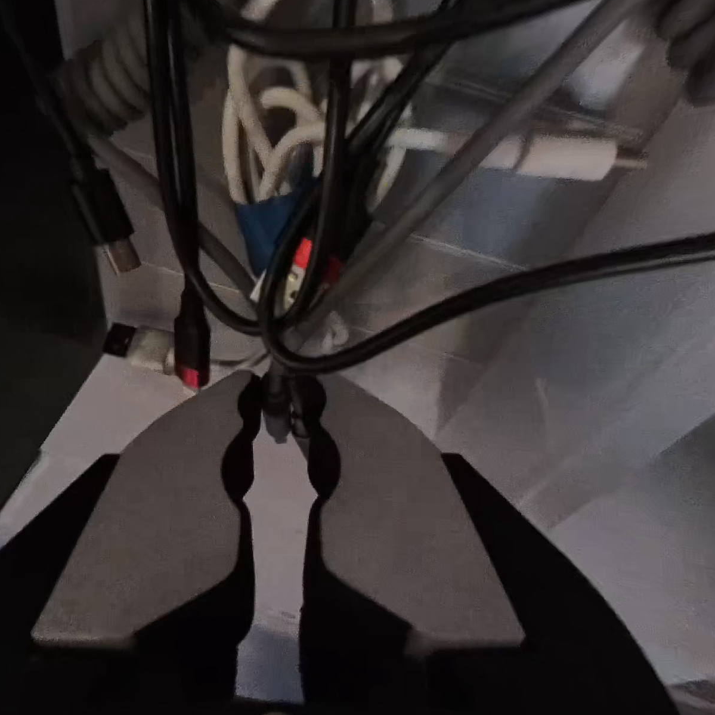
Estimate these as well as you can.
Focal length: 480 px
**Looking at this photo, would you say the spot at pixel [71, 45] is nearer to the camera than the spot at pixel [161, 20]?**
no

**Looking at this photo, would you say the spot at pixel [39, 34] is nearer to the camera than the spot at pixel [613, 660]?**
no

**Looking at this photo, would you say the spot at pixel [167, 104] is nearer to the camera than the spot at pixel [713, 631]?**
yes

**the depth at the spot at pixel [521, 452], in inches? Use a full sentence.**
Looking through the camera, the spot at pixel [521, 452] is about 4.9 inches away.

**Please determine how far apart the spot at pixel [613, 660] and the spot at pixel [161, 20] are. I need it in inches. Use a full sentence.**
Measured point to point, the spot at pixel [613, 660] and the spot at pixel [161, 20] are 4.7 inches apart.

